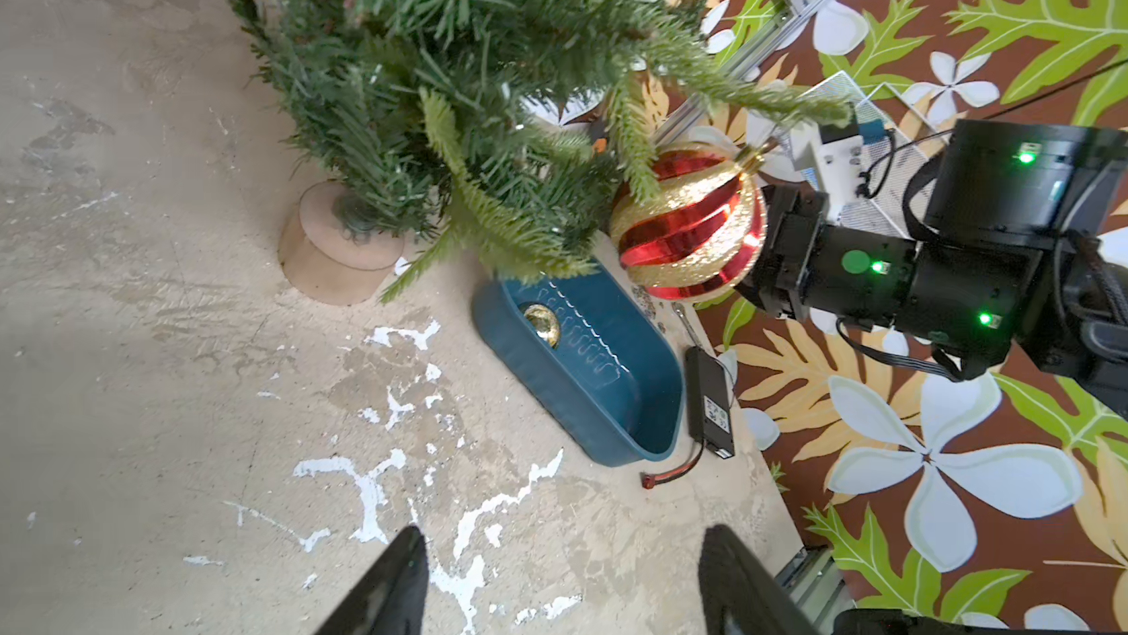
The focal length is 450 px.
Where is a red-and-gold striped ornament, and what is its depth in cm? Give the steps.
Location: (688, 239)
Edge pixels: (611, 215), (764, 228)
Size in pixels = sqrt((764 - 611)^2 + (228 - 215)^2) = 154 px
Actual size: about 7.2 cm
Distance from the camera = focal length * actual size / size in pixels = 450 * 7.2 / 154 = 21.0 cm
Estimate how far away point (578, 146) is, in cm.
24.5
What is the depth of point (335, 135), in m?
0.175
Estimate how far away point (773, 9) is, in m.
0.766
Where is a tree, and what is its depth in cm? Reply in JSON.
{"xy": [428, 23], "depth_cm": 15.8}
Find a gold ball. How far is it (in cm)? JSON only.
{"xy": [540, 314], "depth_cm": 42.8}
